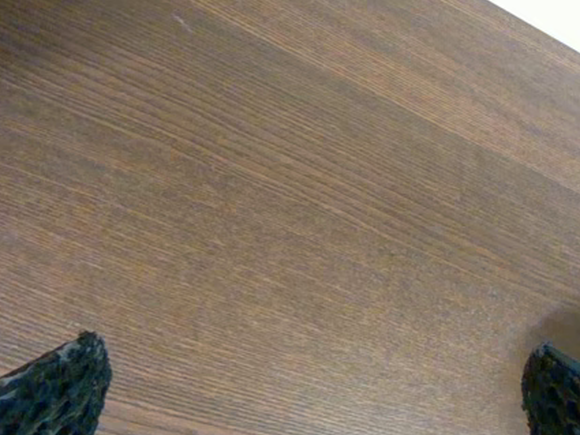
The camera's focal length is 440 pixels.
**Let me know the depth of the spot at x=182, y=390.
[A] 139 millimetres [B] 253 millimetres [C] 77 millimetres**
[B] 253 millimetres

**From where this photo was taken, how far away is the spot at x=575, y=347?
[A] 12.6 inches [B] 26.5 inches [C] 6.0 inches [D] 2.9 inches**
[A] 12.6 inches

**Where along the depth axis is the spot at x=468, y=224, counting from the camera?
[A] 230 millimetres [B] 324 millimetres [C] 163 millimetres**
[B] 324 millimetres

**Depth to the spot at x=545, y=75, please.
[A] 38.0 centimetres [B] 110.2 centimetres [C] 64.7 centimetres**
[A] 38.0 centimetres

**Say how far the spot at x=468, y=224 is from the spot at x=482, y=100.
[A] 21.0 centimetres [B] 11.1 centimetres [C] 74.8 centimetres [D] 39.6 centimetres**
[B] 11.1 centimetres

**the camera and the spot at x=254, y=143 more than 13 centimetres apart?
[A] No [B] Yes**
[B] Yes

